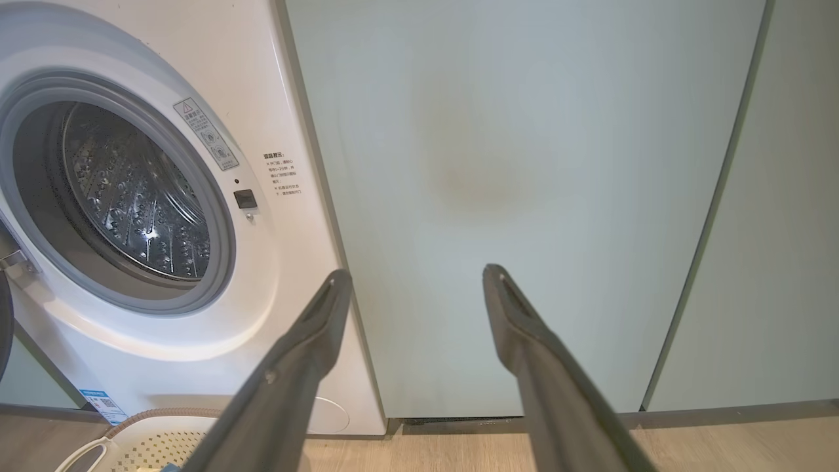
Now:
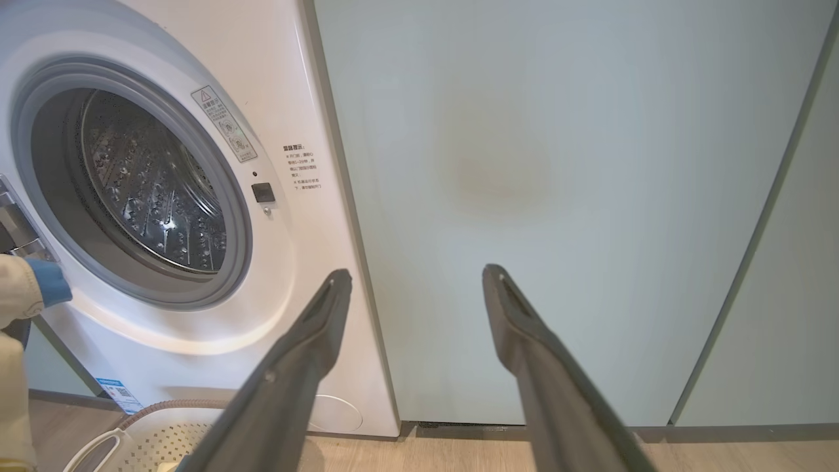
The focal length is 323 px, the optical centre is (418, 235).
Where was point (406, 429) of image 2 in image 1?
[392, 426]
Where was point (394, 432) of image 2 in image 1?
[381, 431]
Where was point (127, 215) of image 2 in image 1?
[109, 225]
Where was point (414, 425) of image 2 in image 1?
[400, 422]
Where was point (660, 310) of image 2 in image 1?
[624, 300]
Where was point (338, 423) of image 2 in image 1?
[325, 424]
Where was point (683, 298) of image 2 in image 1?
[645, 288]
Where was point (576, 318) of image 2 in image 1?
[547, 311]
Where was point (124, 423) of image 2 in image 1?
[111, 432]
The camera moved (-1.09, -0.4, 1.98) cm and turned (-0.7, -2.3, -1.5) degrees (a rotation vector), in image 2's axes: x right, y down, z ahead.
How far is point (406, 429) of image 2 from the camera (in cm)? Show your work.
In image 1: (392, 426)
Lens distortion: small
Corrected for the turn = (392, 426) rotated by (0.7, 2.3, 1.5) degrees = (400, 420)
Disparity in y = 420 - 429 = -9 px, too small to triangulate
Depth ≈ 58.2 cm
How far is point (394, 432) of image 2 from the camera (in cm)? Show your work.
In image 1: (381, 431)
Lens distortion: small
Corrected for the turn = (381, 431) rotated by (0.7, 2.3, 1.5) degrees = (389, 424)
Disparity in y = 424 - 432 = -8 px, too small to triangulate
Depth ≈ 55.9 cm
